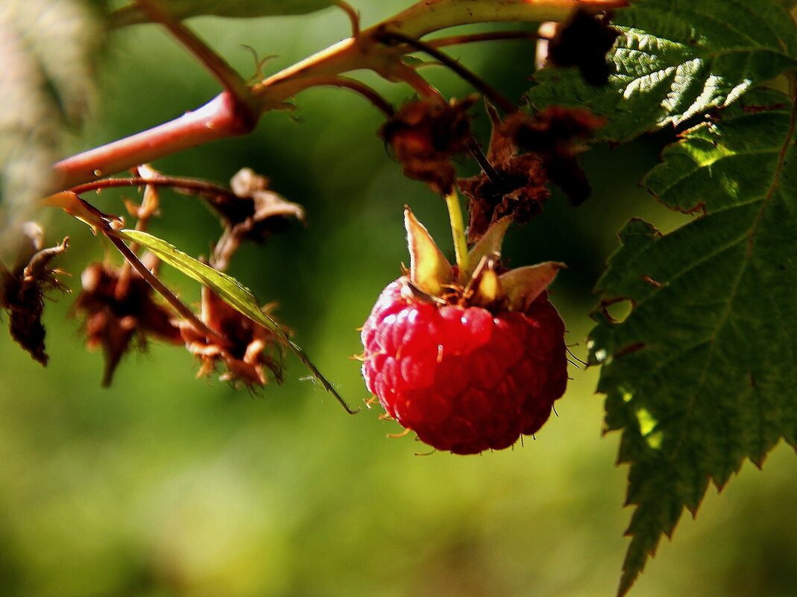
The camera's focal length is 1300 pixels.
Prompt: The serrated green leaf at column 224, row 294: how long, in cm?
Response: 2.4 cm

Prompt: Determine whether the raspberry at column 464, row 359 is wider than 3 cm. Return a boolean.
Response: False

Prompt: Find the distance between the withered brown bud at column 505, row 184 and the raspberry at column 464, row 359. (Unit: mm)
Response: 15 mm

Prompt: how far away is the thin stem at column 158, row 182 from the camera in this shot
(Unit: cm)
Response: 11.5 cm

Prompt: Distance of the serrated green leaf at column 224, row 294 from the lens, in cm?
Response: 10.5 cm

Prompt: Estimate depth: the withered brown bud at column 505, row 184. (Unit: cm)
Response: 10.7 cm

